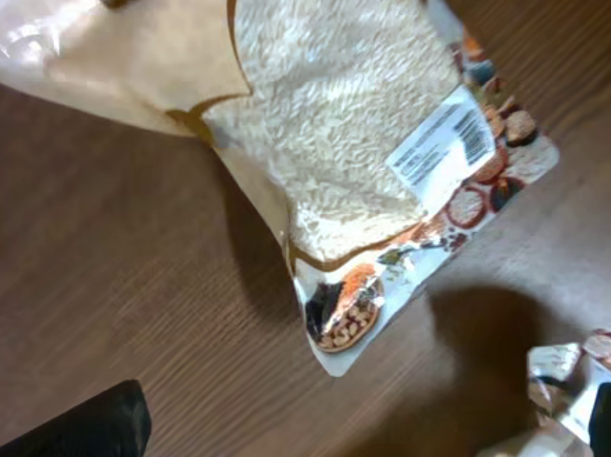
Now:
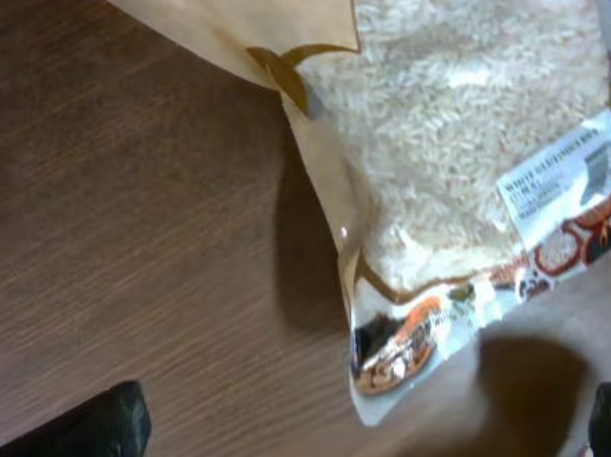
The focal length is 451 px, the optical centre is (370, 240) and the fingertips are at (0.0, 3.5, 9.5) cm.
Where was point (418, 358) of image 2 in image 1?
[368, 317]
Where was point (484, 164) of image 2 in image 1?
[372, 152]
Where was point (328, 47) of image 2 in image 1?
[226, 97]
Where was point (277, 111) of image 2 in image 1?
[208, 154]
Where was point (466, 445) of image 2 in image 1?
[445, 390]
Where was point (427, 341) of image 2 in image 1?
[373, 303]
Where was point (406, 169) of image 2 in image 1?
[307, 169]
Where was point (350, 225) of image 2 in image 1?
[282, 223]
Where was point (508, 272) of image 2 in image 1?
[426, 233]
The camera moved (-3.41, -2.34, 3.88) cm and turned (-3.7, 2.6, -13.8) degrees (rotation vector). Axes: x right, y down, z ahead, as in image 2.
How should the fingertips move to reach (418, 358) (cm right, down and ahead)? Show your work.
In image 1: (368, 317)
Lens distortion: small
Without the rotation = (368, 317) rotated by (3.7, -2.6, 13.8) degrees = (333, 283)
Disparity in x = 333 - 418 = -85 px
Pixels from centre = 333 - 370 = -37 px
Depth = (focal length * move right - pixels from centre * move ahead) / disparity = (451 * (-3.41) - (-37) * 3.88) / (-85) = (-1537.91 - (-143.56)) / (-85) = -1394.35 / (-85) = 16.4 cm
Right of the camera = (x - centre x) * depth / focal length = (418 - 370) * 16.4 / 451 = 1.7 cm
Down from the camera = (y - centre y) * depth / focal length = (358 - 240) * 16.4 / 451 = 4.3 cm
From the fingertips = (right, down, depth) - fingertips = (1.7, 4.3, 16.4) - (0.0, 3.5, 9.5) = (1.7, 0.8, 6.9) cm
Between the fingers? no
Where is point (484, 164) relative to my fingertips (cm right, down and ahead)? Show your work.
In image 1: (372, 152)
Lens distortion: small
Without the rotation = (372, 152) rotated by (3.7, -2.6, 13.8) degrees = (376, 122)
Disparity in x = 376 - 484 = -108 px
Pixels from centre = 376 - 370 = 6 px
Depth = (focal length * move right - pixels from centre * move ahead) / disparity = (451 * (-3.41) - 6 * 3.88) / (-108) = (-1537.91 - 23.28) / (-108) = -1561.19 / (-108) = 14.5 cm
Right of the camera = (x - centre x) * depth / focal length = (484 - 370) * 14.5 / 451 = 3.7 cm
Down from the camera = (y - centre y) * depth / focal length = (164 - 240) * 14.5 / 451 = -2.4 cm
From the fingertips = (right, down, depth) - fingertips = (3.7, -2.4, 14.5) - (0.0, 3.5, 9.5) = (3.7, -5.9, 5.0) cm
Between the fingers? no
